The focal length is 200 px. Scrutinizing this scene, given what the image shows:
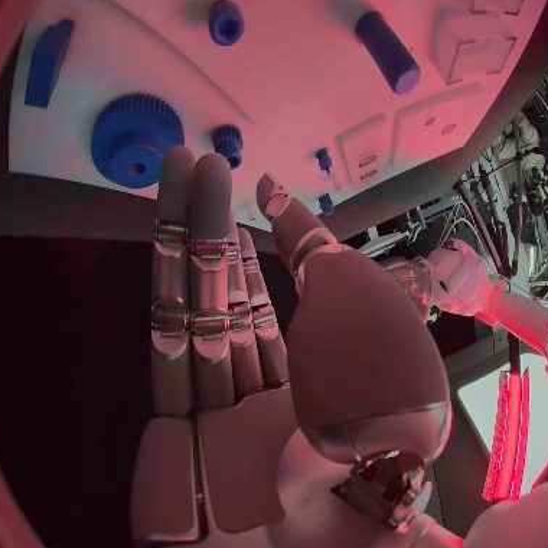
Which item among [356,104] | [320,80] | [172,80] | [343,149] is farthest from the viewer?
[343,149]

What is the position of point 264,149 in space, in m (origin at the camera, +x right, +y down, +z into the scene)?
(-0.010, -0.088, 0.159)

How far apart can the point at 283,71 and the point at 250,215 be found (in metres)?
0.180

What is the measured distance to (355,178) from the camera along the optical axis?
242 millimetres

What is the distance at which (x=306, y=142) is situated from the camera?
6.44 inches

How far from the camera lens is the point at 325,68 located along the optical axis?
0.090 metres

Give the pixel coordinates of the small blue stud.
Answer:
(227, 22)

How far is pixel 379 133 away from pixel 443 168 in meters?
0.292

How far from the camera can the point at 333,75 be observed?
0.314 feet

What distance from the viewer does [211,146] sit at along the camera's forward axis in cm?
13.6

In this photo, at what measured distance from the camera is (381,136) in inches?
6.54

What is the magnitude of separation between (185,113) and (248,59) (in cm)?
4.9

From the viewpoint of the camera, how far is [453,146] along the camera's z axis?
0.204 m

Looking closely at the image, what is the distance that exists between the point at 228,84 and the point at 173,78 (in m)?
0.031

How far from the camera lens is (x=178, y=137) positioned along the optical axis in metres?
0.103

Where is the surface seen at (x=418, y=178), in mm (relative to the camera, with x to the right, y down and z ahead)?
(297, -163, 313)

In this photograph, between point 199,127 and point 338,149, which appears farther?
point 338,149

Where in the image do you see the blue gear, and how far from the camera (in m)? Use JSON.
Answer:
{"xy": [134, 137], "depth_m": 0.082}

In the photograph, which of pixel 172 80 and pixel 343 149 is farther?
pixel 343 149
